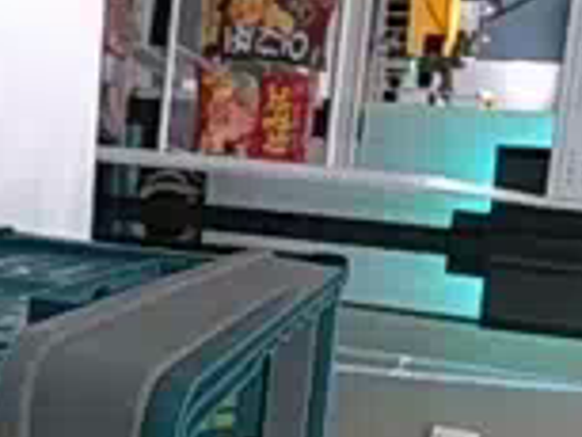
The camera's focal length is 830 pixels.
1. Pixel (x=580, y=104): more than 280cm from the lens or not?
No.
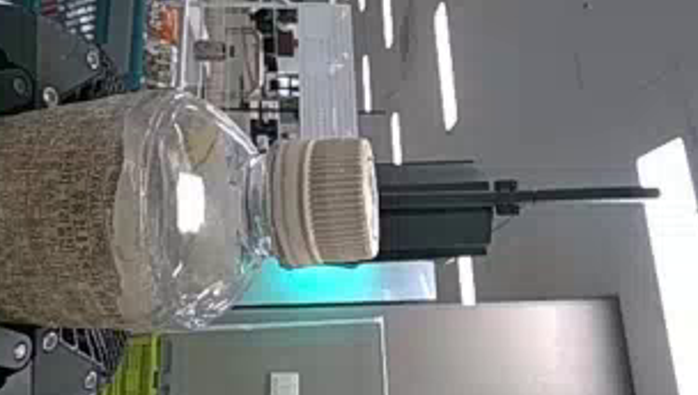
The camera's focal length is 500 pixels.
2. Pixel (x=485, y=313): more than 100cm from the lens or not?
Yes.
